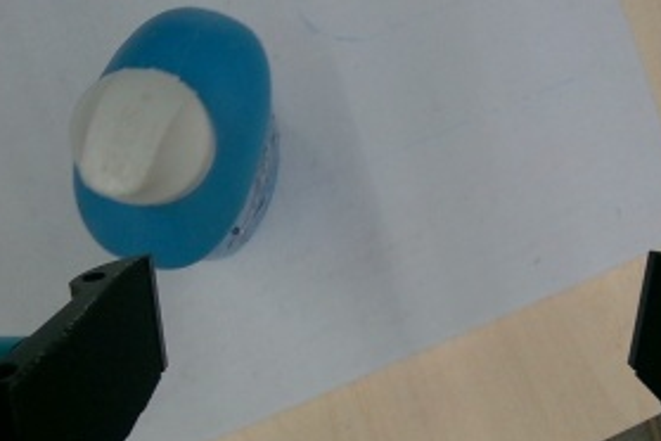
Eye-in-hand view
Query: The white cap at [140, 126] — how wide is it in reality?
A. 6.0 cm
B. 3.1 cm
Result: B
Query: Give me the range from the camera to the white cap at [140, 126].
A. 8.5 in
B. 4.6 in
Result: B
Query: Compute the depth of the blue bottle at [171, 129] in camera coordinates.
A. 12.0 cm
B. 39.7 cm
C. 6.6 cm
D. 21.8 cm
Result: A
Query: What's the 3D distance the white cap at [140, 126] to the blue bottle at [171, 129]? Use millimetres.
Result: 7 mm
